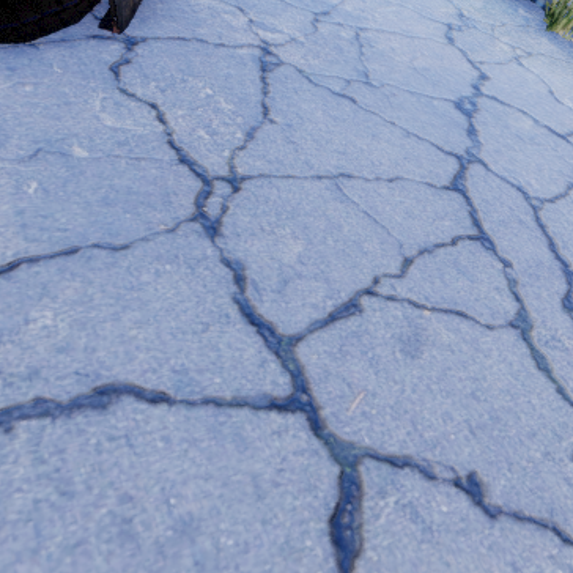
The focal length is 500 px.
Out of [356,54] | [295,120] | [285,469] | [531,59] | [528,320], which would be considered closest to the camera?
[285,469]

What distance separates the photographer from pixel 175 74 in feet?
6.28

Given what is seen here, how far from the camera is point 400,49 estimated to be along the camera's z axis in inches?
101

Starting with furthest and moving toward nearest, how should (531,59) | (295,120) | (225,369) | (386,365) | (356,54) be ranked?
(531,59) → (356,54) → (295,120) → (386,365) → (225,369)

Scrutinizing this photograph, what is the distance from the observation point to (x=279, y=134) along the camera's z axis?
5.86 feet

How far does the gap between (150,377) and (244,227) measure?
540mm

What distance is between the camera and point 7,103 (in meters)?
1.59

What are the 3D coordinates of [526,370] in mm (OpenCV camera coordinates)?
(618, 218, 1231)

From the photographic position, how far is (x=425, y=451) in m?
1.01

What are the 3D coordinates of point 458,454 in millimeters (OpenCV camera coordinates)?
(372, 362, 1015)

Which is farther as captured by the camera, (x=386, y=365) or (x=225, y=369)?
(x=386, y=365)

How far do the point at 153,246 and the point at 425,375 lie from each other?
729 millimetres

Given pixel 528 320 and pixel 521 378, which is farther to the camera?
pixel 528 320

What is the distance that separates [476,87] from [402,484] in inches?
83.2

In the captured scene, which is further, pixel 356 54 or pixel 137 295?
pixel 356 54

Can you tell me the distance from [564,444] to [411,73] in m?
1.86

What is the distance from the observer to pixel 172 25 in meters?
2.18

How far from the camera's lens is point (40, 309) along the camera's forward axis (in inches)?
43.0

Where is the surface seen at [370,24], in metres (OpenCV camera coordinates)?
(0.43, -1.26, 2.71)

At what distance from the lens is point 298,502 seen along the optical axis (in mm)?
879

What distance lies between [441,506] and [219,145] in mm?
1237

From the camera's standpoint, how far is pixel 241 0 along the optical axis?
252cm

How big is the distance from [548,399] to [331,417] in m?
0.58
